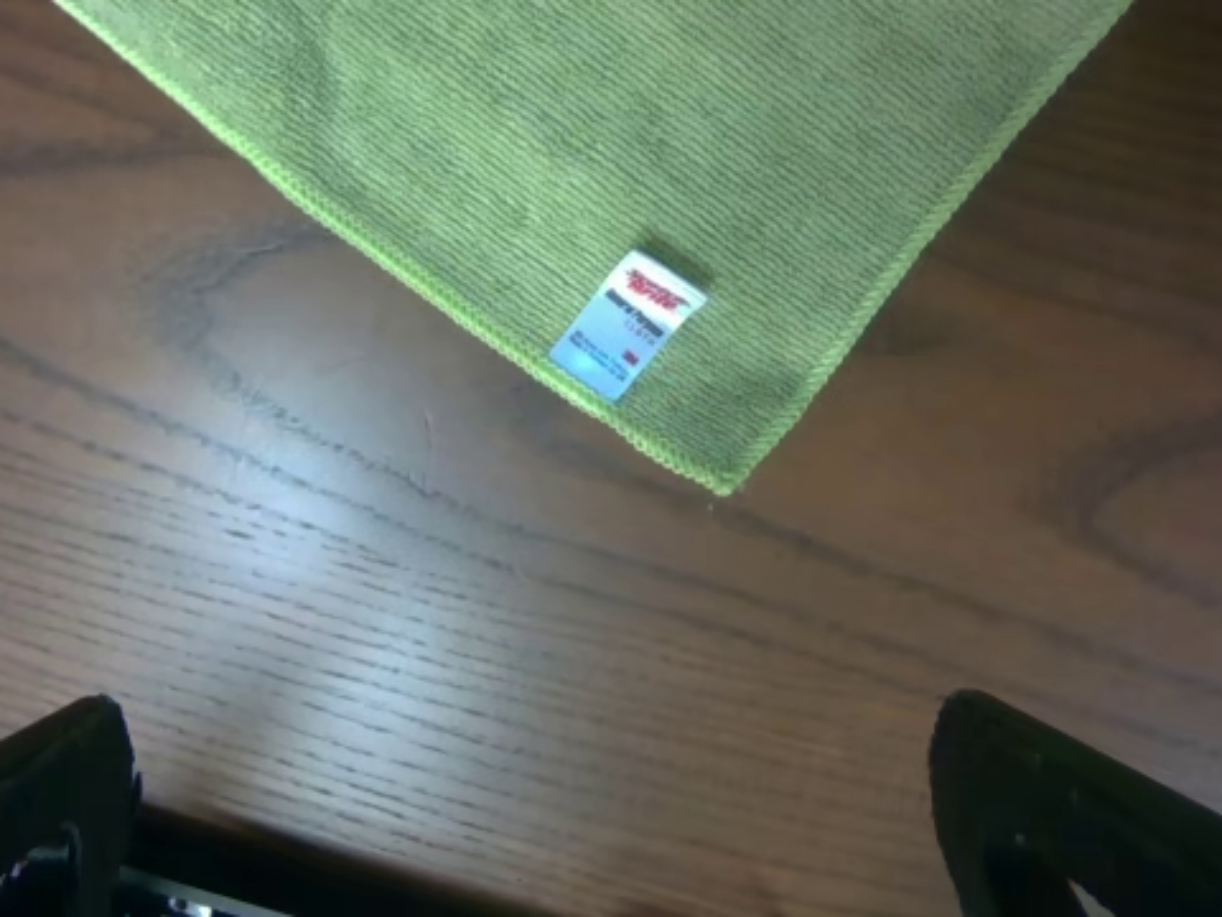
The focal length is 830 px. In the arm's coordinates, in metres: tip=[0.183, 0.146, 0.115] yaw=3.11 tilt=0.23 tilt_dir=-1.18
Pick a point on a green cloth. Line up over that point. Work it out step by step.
Green cloth: pixel (512, 138)
Going straight down, the gripper lands at: (568, 482)
Gap right in the picture: about -0.015 m
Gap up in the picture: about 0.087 m
Picture right, in the arm's axes = (cos(yaw), sin(yaw)) = (cos(3.11), sin(3.11)) = (-1.000, 0.032)
Picture up, in the arm's axes = (-sin(yaw), cos(yaw)) = (-0.032, -1.000)
Move = gap right * picture right + gap up * picture up = -0.015 * (-1.000, 0.032) + 0.087 * (-0.032, -1.000) = (0.012, -0.087) m
New position = tip + move = (0.183, 0.146) + (0.012, -0.087) = (0.195, 0.059) m
Distance to move = sqrt(0.012^2 + (-0.087)^2) = 0.088 m
Lined up before moving (within 0.02 m)? 0.088 >= 0.02, so no
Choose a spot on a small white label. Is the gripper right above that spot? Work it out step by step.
Small white label: pixel (642, 304)
Going straight down, the gripper lands at: (568, 482)
Gap right in the picture: about 0.018 m
Gap up in the picture: about 0.048 m
Picture right, in the arm's axes = (cos(yaw), sin(yaw)) = (cos(3.11), sin(3.11)) = (-1.000, 0.032)
Picture up, in the arm's axes = (-sin(yaw), cos(yaw)) = (-0.032, -1.000)
Move = gap right * picture right + gap up * picture up = 0.018 * (-1.000, 0.032) + 0.048 * (-0.032, -1.000) = (-0.020, -0.047) m
New position = tip + move = (0.183, 0.146) + (-0.020, -0.047) = (0.163, 0.099) m
Distance to move = sqrt((-0.020)^2 + (-0.047)^2) = 0.051 m
Lined up (within 0.02 m)? 0.051 >= 0.02, so no
